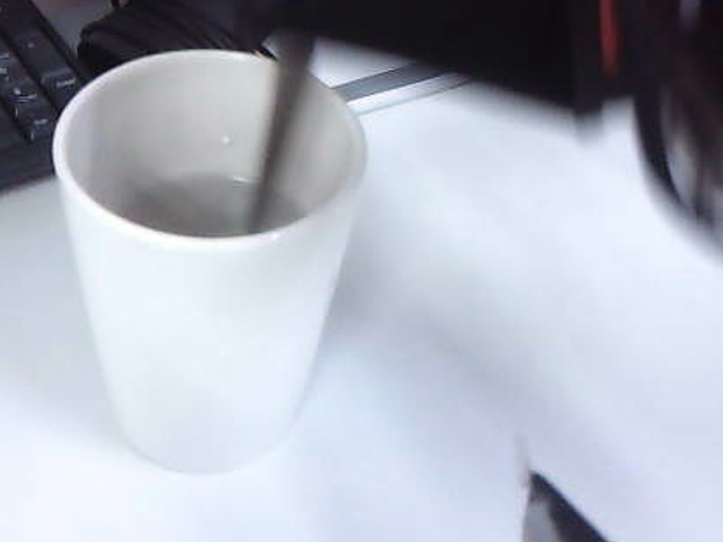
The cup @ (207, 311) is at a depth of 20 cm.
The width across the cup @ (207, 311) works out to 7 cm.
